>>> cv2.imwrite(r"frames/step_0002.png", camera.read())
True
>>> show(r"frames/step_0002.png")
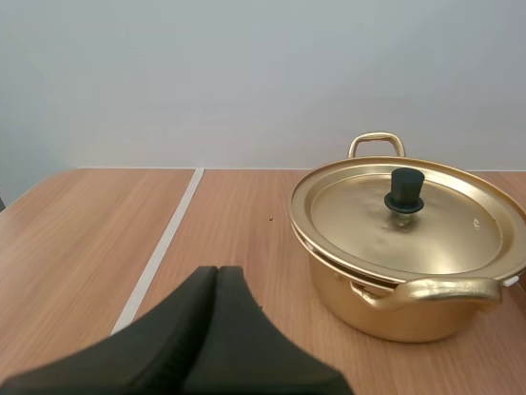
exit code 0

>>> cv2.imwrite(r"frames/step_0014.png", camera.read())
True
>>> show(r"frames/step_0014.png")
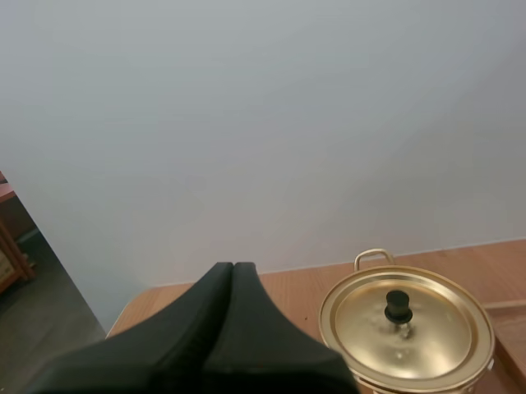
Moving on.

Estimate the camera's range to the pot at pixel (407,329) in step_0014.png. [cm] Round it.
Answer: 32 centimetres.
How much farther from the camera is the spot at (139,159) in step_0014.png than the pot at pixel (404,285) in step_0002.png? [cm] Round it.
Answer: 29 centimetres.
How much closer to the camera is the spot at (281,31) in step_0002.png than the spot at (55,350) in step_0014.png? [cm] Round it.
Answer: 117 centimetres.
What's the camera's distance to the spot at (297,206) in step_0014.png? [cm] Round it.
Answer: 52 centimetres.
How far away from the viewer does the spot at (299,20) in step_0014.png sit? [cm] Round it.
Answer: 40 centimetres.
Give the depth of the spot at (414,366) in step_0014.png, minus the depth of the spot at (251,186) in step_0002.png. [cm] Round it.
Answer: -17 centimetres.
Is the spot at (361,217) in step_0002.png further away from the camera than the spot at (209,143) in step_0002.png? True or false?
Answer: False.
